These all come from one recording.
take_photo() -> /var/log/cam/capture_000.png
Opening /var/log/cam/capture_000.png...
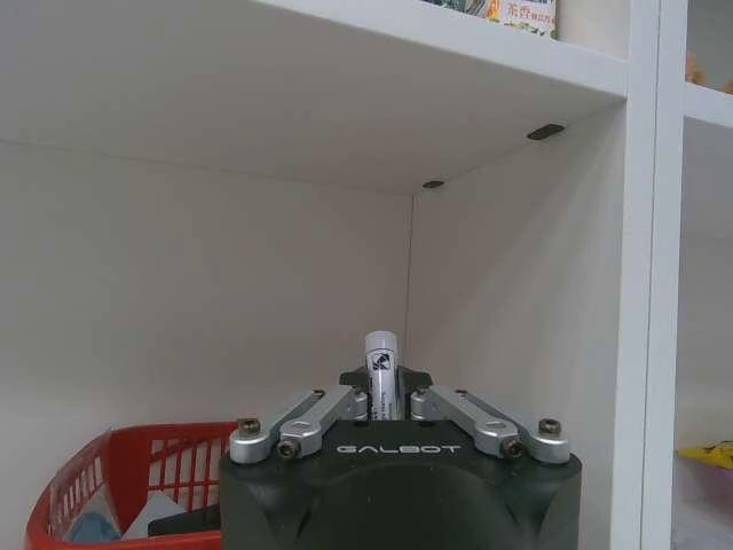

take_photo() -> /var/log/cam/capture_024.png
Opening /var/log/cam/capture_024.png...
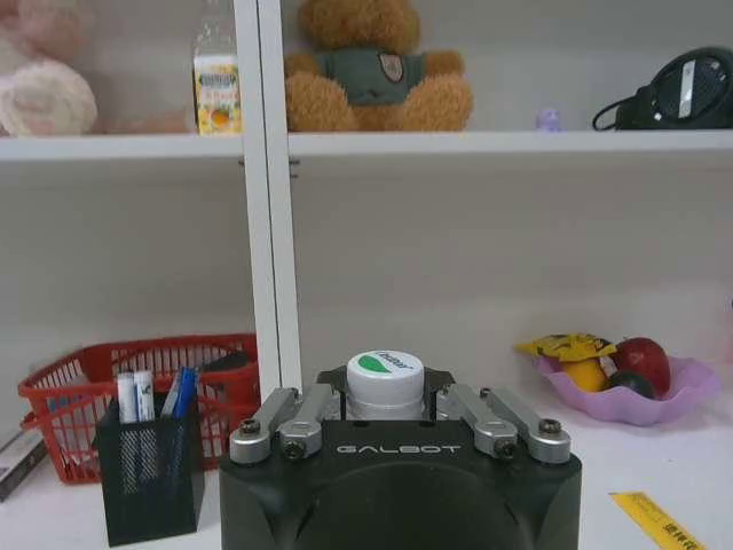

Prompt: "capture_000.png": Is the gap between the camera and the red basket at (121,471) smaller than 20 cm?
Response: No.

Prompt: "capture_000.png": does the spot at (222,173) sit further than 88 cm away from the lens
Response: No.

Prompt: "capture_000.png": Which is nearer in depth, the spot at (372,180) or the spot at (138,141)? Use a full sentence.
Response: Of the spot at (372,180) and the spot at (138,141), the one in front from the camera's view is the spot at (138,141).

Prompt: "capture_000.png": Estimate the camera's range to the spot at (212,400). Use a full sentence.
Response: Relative to the camera, the spot at (212,400) sits at a depth of 37 cm.

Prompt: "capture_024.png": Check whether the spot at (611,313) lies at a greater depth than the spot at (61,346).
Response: Yes.

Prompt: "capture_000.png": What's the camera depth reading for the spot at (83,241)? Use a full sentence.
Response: The spot at (83,241) appears at a camera distance of 34 cm.

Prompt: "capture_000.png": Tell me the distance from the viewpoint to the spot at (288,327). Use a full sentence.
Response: The spot at (288,327) has a depth from the camera of 39 cm.

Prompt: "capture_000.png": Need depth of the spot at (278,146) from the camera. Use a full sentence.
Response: From where the picture was taken, the spot at (278,146) is about 31 cm away.

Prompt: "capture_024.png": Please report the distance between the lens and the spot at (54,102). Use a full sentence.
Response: The camera sees the spot at (54,102) at a depth of 39 cm.

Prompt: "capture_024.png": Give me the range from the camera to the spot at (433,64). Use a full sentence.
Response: Along the camera's viewing axis, the spot at (433,64) is 54 cm out.

